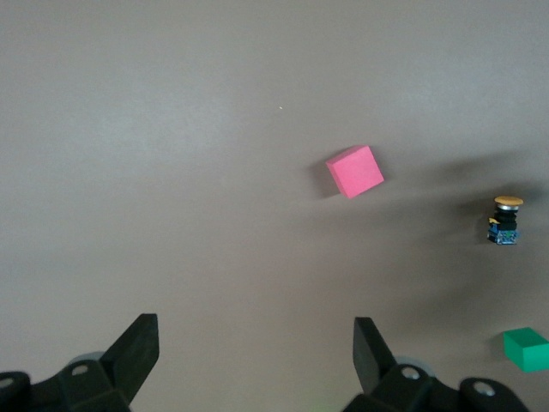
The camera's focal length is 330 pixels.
**Compared with point [109, 391], is point [279, 53] closer to the camera? Write 1 for yes and 0 for no.**
0

**Tell me the distance between the camera and point [309, 62].**
514 mm

**Range to point [226, 210]?**
561 mm

**Depth comparison between point [261, 45] and point [427, 333]: which is farther?**
point [427, 333]

**So how far away from us is point [62, 208] in this picture?**
557 mm

